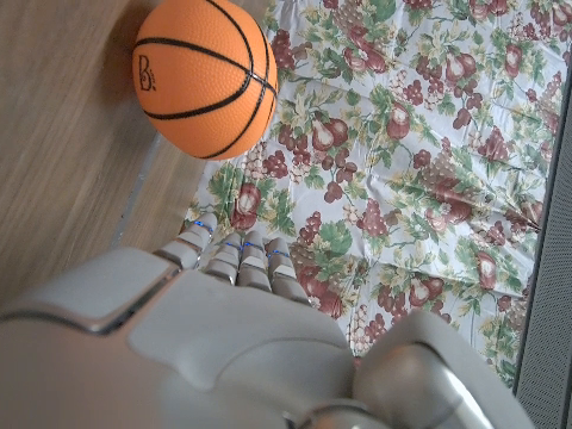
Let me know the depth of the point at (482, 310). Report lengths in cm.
approx. 62.6 centimeters
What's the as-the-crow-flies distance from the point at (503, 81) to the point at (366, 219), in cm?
approx. 53.1 centimeters
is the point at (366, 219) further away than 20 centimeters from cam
yes
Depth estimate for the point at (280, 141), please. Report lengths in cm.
approx. 60.4 centimeters
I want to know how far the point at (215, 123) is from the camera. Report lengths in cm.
approx. 19.5 centimeters
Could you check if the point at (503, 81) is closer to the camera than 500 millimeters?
no
